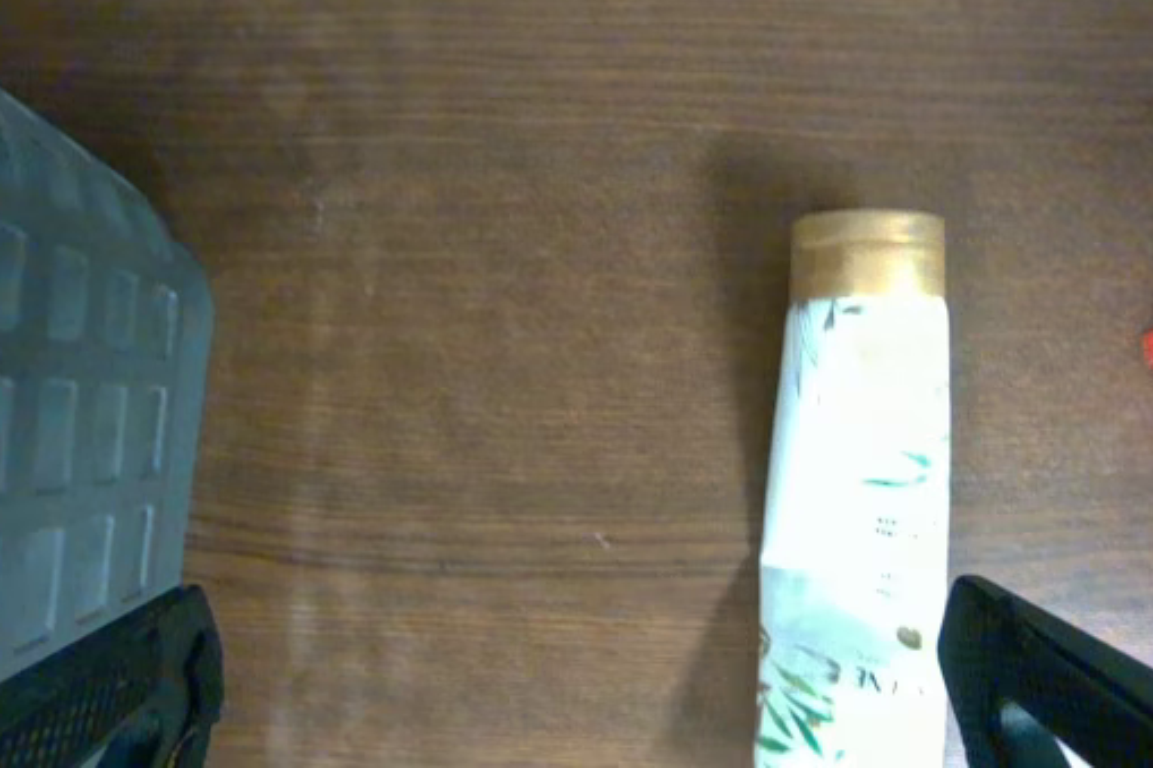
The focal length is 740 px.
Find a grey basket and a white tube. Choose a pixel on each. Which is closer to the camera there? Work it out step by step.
Grey basket: pixel (35, 313), depth ≈ 16.9 cm
White tube: pixel (857, 519), depth ≈ 23.9 cm
Depths: 16.9 < 23.9
Closer: grey basket
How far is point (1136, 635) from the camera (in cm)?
25.4
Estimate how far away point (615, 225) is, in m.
0.276
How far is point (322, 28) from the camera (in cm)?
28.8
